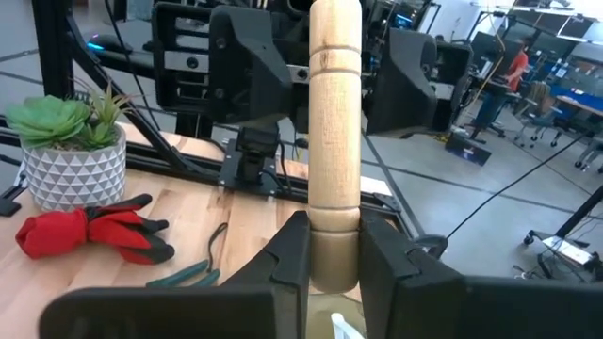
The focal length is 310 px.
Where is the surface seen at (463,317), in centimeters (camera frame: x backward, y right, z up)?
(-4.2, 2.3, -2.0)

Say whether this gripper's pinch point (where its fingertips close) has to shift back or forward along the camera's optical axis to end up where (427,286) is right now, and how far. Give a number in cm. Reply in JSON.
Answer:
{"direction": "back", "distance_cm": 5.7}

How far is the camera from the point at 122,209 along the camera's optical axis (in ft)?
1.441

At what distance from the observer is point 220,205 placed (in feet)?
2.001

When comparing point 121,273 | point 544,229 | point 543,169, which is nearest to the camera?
point 121,273

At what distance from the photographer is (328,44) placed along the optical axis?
0.096m

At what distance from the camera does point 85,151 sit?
0.447 m

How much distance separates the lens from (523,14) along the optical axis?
5.035m

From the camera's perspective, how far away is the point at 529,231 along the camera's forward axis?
2655 mm

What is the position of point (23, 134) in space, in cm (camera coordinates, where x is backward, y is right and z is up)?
(-40.1, -36.6, 4.9)

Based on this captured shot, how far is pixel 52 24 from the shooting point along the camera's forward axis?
473mm

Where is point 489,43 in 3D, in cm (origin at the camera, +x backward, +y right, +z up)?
(-387.3, 244.5, 163.4)

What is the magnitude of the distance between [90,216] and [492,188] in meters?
3.909

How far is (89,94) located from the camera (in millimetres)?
482

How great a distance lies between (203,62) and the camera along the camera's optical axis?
0.559 feet

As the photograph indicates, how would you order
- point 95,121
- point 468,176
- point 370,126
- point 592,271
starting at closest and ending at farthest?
point 370,126 < point 95,121 < point 592,271 < point 468,176

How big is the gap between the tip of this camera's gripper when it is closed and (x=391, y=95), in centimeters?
7.8

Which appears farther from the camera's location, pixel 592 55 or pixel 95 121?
pixel 592 55

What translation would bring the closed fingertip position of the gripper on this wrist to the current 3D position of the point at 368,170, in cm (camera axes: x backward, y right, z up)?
(-281.0, 65.8, 2.1)

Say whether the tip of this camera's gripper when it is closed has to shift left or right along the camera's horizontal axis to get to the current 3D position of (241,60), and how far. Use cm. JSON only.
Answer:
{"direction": "left", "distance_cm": 4.0}

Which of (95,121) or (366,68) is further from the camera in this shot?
(95,121)

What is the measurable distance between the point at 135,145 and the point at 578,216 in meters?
3.241

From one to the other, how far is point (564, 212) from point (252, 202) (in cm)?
420.7

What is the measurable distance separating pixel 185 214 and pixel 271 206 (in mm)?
178

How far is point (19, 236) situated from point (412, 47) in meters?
0.510

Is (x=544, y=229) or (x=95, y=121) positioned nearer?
(x=95, y=121)

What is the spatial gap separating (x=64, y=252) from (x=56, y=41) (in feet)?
1.098
